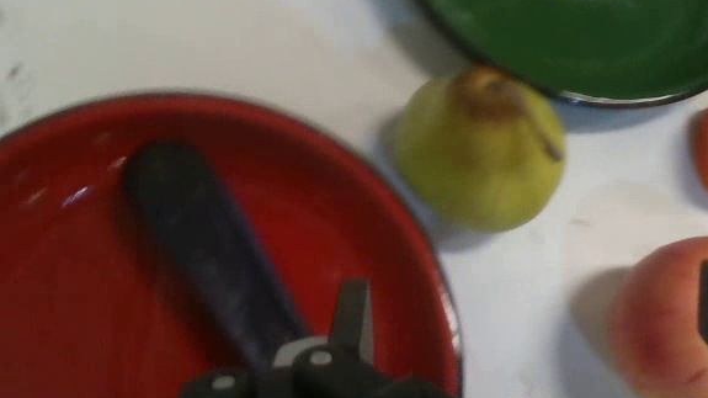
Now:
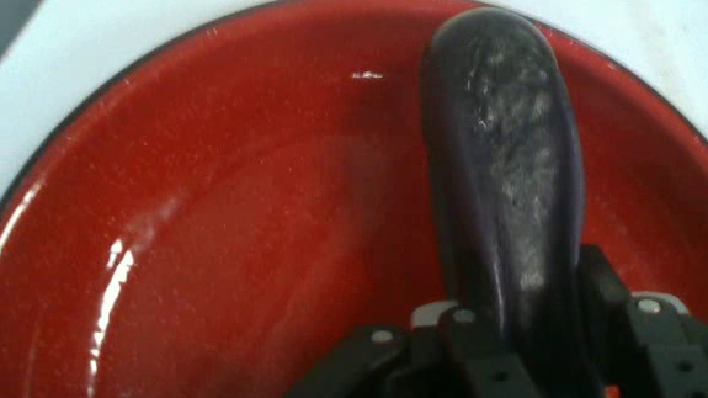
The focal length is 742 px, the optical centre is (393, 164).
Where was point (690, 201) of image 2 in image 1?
[332, 178]
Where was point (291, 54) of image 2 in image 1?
[10, 179]
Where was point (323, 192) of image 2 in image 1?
[78, 264]
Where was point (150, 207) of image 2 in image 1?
out of view
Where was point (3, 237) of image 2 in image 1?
out of view
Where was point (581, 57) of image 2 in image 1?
[223, 107]
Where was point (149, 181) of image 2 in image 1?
out of view
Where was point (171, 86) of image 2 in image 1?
out of view
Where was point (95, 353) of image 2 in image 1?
out of view
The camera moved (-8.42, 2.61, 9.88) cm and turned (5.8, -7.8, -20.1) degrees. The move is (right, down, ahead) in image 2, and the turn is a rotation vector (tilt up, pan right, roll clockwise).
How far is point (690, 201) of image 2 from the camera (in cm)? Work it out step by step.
In image 1: (332, 178)
Lens distortion: small
Without the rotation = (332, 178) rotated by (-5.8, 7.8, 20.1) degrees = (417, 248)
Parallax in x = 417 − 690 = -273 px
Pixels from centre = 417 − 393 = 24 px
Depth = (focal length × move right − pixels from centre × move ahead) ÷ parallax = (742 × (-8.42) − 24 × 9.88) ÷ (-273) = (-6247.64 − 237.12) ÷ (-273) = -6484.76 ÷ (-273) = 23.8 cm
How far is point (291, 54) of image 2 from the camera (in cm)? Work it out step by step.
In image 1: (10, 179)
Lens distortion: small
Without the rotation = (10, 179) rotated by (-5.8, 7.8, 20.1) degrees = (133, 142)
Parallax in x = 133 − 291 = -158 px
Pixels from centre = 133 − 393 = -260 px
Depth = (focal length × move right − pixels from centre × move ahead) ÷ parallax = (742 × (-8.42) − (-260) × 9.88) ÷ (-158) = (-6247.64 − (-2568.8)) ÷ (-158) = -3678.84 ÷ (-158) = 23.3 cm
